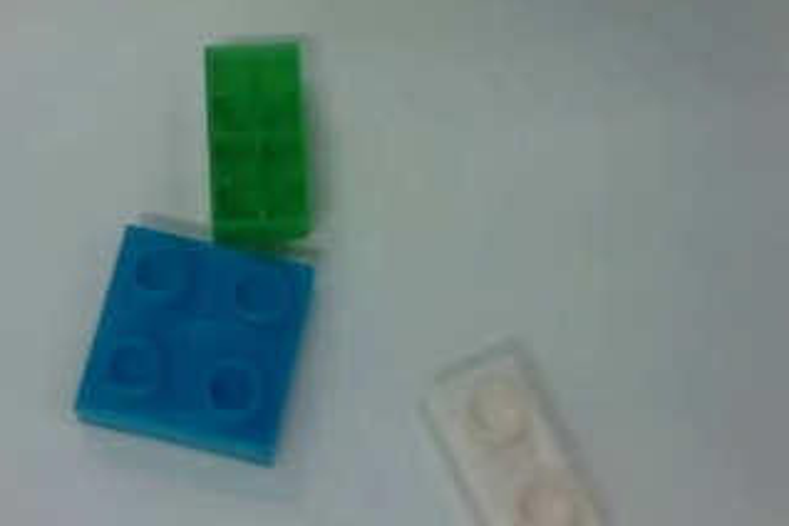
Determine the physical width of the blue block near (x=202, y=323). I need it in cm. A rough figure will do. About 3 centimetres, judging by the image.
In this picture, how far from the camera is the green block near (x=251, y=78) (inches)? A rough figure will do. That's 10 inches.
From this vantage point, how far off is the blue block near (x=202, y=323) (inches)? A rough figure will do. I'd say 9 inches.
